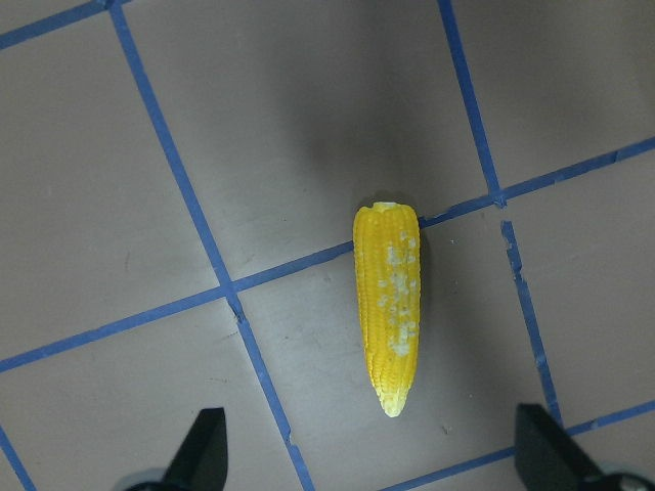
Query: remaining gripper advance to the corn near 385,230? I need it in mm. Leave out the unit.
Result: 198
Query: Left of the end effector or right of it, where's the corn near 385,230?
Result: right
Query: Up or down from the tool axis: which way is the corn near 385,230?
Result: up
